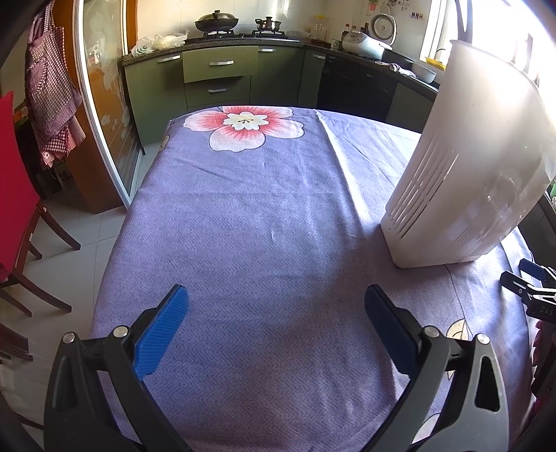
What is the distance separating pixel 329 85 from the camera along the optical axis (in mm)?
1100

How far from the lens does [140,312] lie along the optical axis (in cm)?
10.7

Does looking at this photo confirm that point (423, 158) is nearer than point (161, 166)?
Yes

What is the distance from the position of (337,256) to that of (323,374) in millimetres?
81

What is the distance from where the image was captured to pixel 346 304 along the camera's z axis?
124mm

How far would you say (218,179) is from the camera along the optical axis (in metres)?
0.186

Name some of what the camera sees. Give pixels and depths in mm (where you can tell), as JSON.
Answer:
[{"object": "white slotted utensil holder", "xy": [466, 174]}, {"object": "table", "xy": [264, 216], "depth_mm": 163}]

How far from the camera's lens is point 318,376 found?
0.314 feet

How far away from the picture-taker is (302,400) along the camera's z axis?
3.41 inches

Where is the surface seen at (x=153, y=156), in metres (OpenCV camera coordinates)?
(-0.934, -0.541, 1.373)

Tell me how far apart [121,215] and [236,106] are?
1.113 metres

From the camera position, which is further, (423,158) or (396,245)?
(396,245)

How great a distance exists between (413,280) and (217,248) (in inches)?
5.85

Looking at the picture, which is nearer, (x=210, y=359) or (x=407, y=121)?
(x=210, y=359)

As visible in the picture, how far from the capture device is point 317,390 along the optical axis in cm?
9.1

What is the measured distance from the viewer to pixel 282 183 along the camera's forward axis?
0.621 ft

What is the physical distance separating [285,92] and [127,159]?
121.6cm

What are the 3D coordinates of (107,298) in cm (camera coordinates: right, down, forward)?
(-11.7, 4.9, 10.7)
